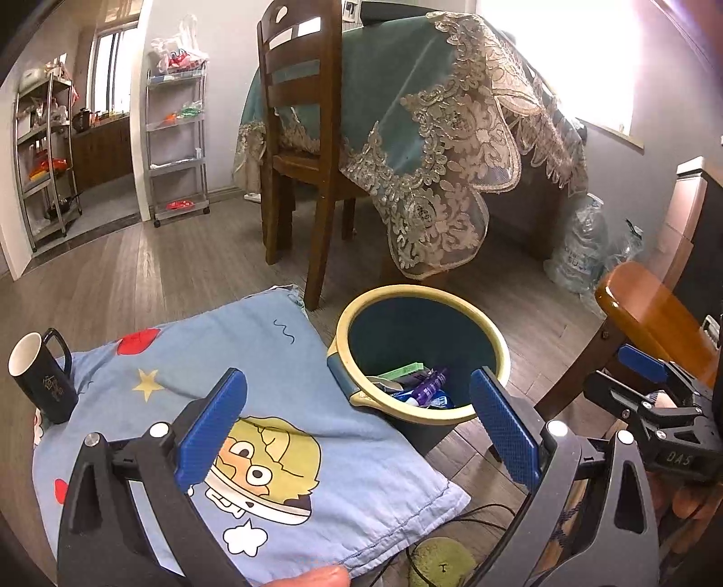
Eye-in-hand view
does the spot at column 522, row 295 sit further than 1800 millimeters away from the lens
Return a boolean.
False

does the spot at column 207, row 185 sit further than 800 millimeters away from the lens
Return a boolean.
True

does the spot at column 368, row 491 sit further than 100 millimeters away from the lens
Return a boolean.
True

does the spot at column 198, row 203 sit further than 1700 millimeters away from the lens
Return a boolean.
False

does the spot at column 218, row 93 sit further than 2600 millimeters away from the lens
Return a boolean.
False

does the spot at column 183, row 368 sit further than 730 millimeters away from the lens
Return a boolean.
False

